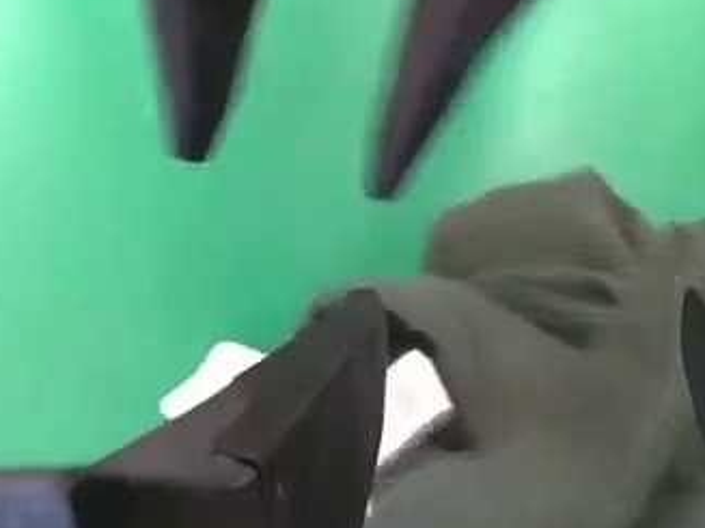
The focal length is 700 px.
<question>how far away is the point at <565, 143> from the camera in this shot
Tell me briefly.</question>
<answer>Along the camera's viewing axis, the point at <565, 143> is 0.329 m out.</answer>
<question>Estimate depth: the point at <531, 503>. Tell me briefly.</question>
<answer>Relative to the camera, the point at <531, 503> sits at a depth of 0.231 m.</answer>
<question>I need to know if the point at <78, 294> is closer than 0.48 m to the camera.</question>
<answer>Yes.</answer>
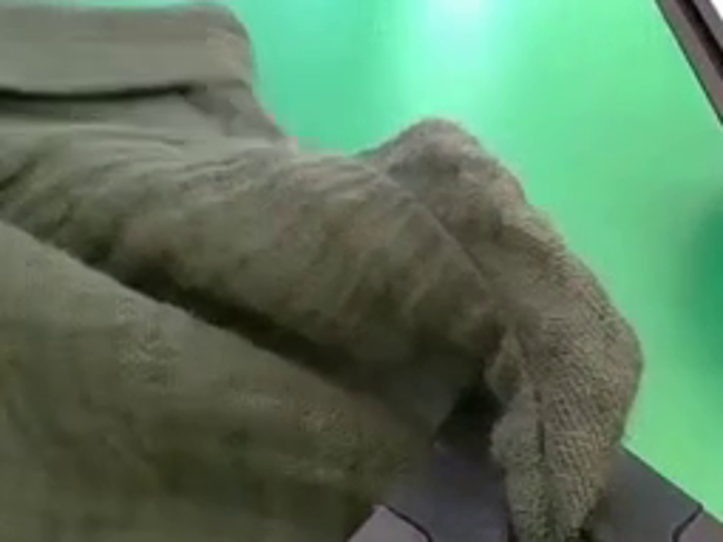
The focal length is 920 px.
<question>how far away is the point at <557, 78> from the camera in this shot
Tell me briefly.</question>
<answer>Along the camera's viewing axis, the point at <557, 78> is 0.226 m out.</answer>
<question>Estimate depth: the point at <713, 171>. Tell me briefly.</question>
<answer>Relative to the camera, the point at <713, 171> sits at a depth of 0.214 m.</answer>
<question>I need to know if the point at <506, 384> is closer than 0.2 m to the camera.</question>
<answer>Yes.</answer>
